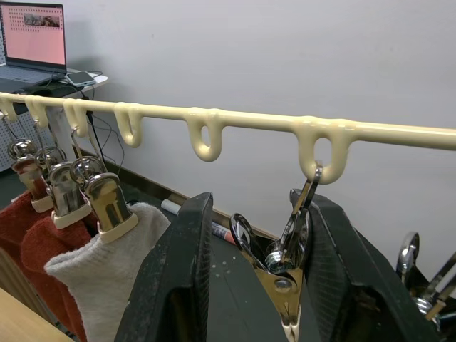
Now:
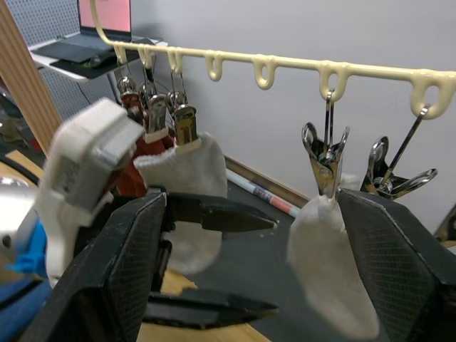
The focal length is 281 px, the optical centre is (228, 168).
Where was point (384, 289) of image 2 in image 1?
on the gripper
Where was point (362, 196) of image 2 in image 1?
on the gripper
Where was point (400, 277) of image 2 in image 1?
on the gripper
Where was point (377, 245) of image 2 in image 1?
on the gripper
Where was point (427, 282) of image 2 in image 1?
on the gripper
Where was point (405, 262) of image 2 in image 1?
on the gripper
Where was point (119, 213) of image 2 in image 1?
on the gripper
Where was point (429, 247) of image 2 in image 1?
on the gripper
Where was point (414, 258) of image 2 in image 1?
on the gripper
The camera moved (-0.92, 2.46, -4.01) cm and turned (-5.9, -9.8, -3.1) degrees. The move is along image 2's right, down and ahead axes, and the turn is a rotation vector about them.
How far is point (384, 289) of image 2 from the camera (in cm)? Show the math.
In image 1: it moves with the camera, so can't triangulate
Depth by eye ≈ 7.4 cm
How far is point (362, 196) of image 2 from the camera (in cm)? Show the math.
In image 1: it moves with the camera, so can't triangulate
Depth by eye ≈ 9.1 cm
